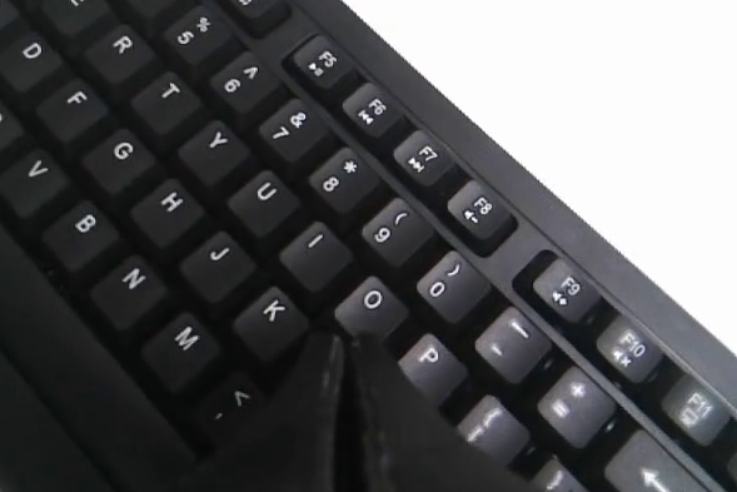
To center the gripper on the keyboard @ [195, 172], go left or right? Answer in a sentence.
To grasp the keyboard @ [195, 172], the jaws have to slide left.
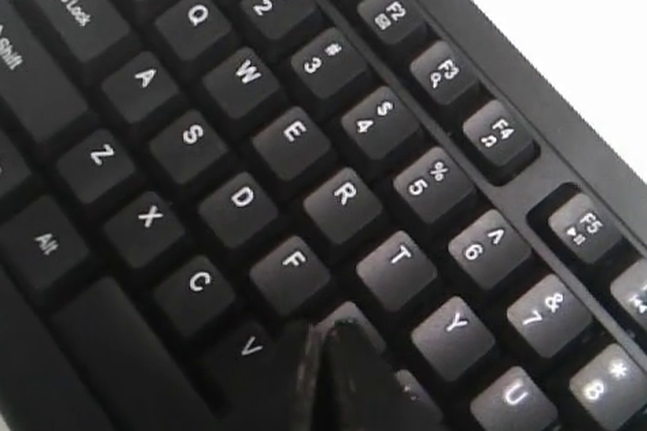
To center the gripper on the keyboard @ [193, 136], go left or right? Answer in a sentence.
To grasp the keyboard @ [193, 136], the jaws have to slide left.
